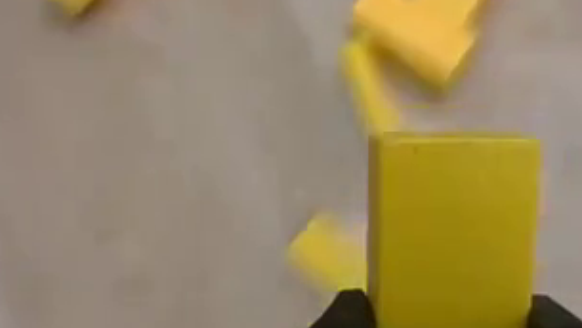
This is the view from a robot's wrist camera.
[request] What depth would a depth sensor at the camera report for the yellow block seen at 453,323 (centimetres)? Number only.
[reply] 8.8
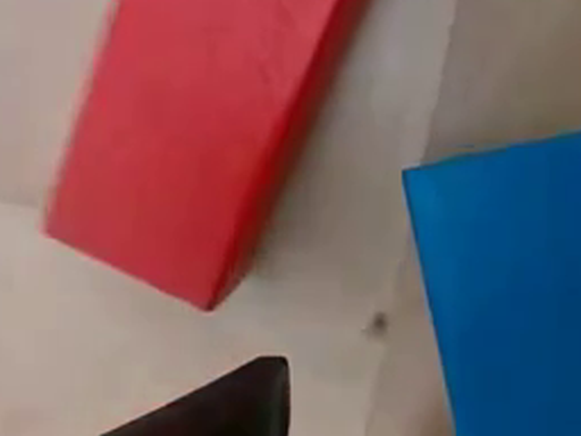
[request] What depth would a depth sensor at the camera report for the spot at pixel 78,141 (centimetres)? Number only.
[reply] 11.7
